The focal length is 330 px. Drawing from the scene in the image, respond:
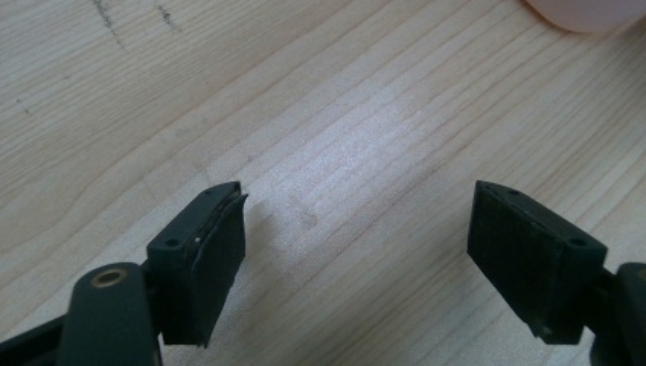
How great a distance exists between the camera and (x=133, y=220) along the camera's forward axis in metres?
0.116

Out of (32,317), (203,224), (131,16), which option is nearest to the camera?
(203,224)

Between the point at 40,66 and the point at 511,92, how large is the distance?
0.185 meters

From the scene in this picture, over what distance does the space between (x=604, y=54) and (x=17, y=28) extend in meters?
0.237

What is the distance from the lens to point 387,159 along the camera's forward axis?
121 millimetres

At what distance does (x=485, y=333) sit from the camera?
107mm

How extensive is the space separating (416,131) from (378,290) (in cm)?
5.9

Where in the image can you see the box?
(587, 11)

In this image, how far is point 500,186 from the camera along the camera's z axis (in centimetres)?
8.6

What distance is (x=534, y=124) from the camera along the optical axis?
0.407 feet

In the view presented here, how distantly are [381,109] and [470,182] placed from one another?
42mm

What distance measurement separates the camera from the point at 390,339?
0.107 m

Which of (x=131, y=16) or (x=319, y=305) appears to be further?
(x=131, y=16)

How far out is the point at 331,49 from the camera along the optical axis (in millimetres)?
132

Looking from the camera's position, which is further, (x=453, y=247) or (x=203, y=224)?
(x=453, y=247)

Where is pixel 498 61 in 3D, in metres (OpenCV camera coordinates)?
(0.070, -0.048, 0.130)

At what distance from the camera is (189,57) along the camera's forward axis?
131mm

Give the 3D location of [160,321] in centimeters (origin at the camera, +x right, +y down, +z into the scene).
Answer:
(-3.3, 2.8, 6.6)
